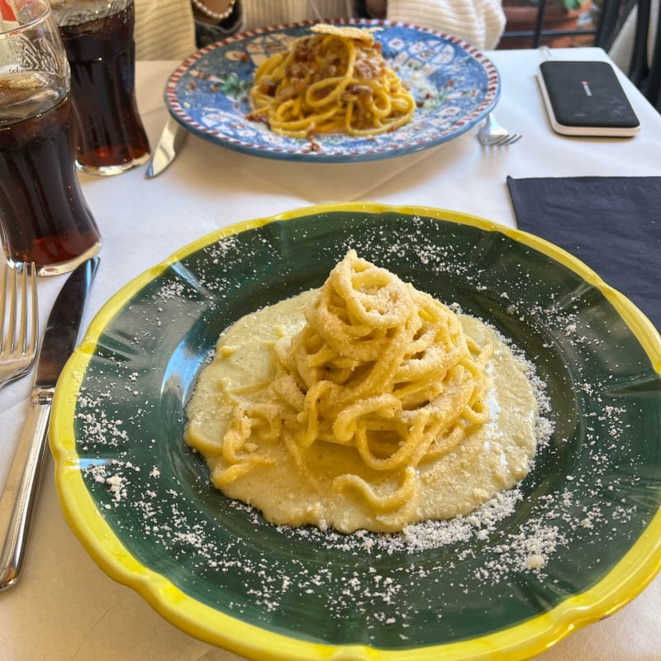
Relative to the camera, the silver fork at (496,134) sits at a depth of 85.5 centimeters.
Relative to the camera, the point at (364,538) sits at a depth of 57.2 centimeters.
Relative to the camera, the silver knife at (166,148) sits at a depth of 85.0 centimeters.
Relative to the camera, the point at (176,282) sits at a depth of 67.9 centimeters.
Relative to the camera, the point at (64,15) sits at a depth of 76.9 centimeters.
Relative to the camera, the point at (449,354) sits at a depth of 62.9 centimeters.
